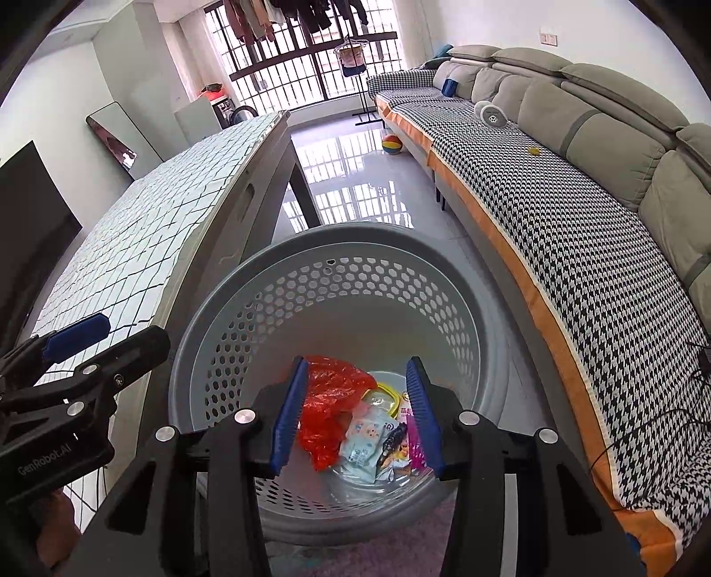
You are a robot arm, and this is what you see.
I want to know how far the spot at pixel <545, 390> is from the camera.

approx. 58.6cm

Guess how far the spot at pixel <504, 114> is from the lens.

approx. 97.9cm

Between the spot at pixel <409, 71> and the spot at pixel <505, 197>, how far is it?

approx. 228.7cm

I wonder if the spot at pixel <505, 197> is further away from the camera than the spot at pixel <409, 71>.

no

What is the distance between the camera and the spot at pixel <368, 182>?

approx. 175.1cm

